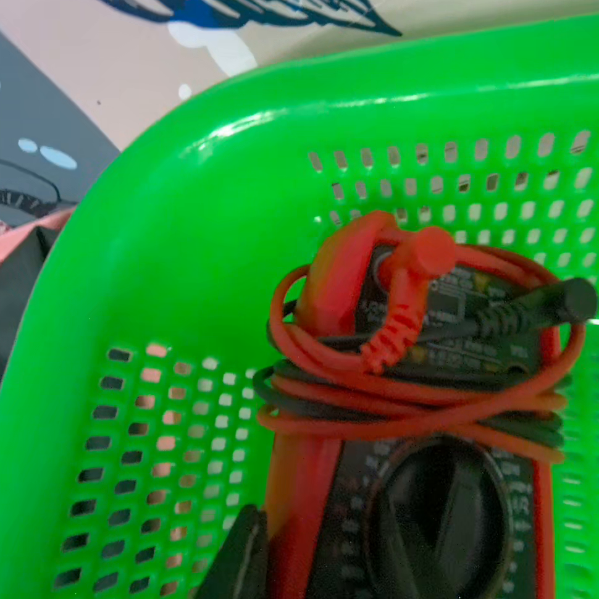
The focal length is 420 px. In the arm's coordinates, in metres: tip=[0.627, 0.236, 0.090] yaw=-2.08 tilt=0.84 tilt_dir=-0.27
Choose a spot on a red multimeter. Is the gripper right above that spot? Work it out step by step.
Red multimeter: pixel (296, 499)
Where the gripper would land: (321, 524)
Error right in the image ≈ 0.001 m
Error up in the image ≈ 0.006 m
Image right, in the arm's axes = (cos(yaw), sin(yaw)) = (cos(-2.08), sin(-2.08)) = (-0.487, -0.873)
Image up, in the arm's axes = (-sin(yaw), cos(yaw)) = (0.873, -0.487)
Move = error right × image right + error up × image up = 0.001 × (-0.487, -0.873) + 0.006 × (0.873, -0.487) = (0.005, -0.004) m
Goal = tip + move = (0.627, 0.236) + (0.005, -0.004) = (0.632, 0.232) m
Length of the move = √(0.005² + (-0.004)²) = 0.006 m
Lined up (within 0.02 m)? 0.006 < 0.02, so yes
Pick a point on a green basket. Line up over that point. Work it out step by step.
Green basket: pixel (172, 176)
Where the gripper would land: (321, 524)
Error right in the image ≈ -0.034 m
Error up in the image ≈ 0.077 m
Image right, in the arm's axes = (cos(yaw), sin(yaw)) = (cos(-2.08), sin(-2.08)) = (-0.487, -0.873)
Image up, in the arm's axes = (-sin(yaw), cos(yaw)) = (0.873, -0.487)
Move = error right × image right + error up × image up = -0.034 × (-0.487, -0.873) + 0.077 × (0.873, -0.487) = (0.084, -0.008) m
Goal = tip + move = (0.627, 0.236) + (0.084, -0.008) = (0.711, 0.228) m
Length of the move = √(0.084² + (-0.008)²) = 0.084 m
Lined up before moving (within 0.02 m)? 0.084 ≥ 0.02, so no
